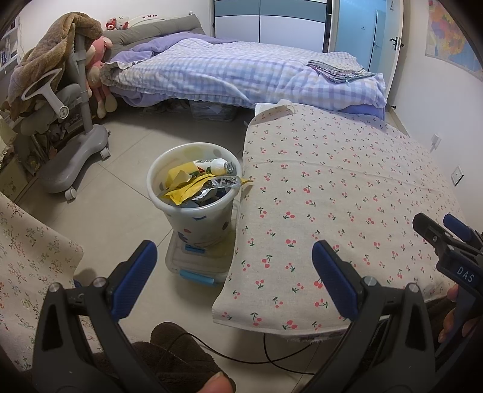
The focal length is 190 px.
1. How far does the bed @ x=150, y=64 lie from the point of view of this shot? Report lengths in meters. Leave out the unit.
0.835
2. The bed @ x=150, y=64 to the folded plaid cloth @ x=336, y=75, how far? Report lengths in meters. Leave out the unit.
0.984
